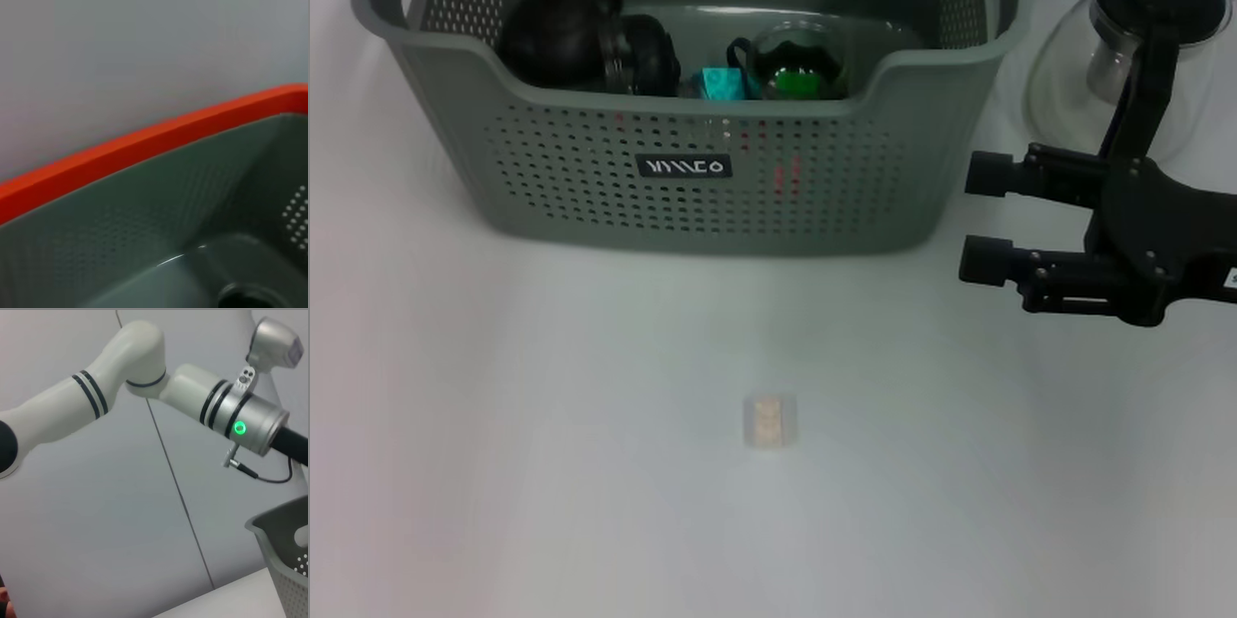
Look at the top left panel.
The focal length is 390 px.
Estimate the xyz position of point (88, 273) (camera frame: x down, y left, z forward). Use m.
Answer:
(0.098, 0.054, 0.319)

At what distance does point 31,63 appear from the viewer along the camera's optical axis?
207mm

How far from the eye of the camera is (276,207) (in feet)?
1.271

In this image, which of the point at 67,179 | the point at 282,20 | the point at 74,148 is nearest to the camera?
the point at 67,179

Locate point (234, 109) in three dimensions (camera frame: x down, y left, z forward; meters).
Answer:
(-0.032, -0.057, 0.284)

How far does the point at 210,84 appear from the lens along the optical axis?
318 millimetres

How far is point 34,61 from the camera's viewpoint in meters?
0.208

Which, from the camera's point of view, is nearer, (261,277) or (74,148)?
(74,148)

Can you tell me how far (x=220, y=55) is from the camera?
30.1cm

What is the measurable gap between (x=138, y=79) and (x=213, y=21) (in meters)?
0.065

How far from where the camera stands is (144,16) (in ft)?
0.761

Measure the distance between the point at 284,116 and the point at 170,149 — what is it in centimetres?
11.3

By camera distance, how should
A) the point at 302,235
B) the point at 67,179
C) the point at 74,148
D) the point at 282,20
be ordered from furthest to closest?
the point at 302,235 > the point at 282,20 > the point at 74,148 > the point at 67,179

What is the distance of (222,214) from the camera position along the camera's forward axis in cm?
39.8

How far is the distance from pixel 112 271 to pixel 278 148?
7.11 inches

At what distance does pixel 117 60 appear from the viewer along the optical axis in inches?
9.51

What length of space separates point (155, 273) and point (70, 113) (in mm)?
207

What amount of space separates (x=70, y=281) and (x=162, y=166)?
123mm

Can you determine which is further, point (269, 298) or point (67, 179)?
point (269, 298)

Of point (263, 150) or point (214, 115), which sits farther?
point (263, 150)

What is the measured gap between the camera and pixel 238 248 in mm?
421

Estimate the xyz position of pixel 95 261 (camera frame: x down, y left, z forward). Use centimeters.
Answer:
(8.6, 4.7, 31.1)

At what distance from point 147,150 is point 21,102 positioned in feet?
0.271
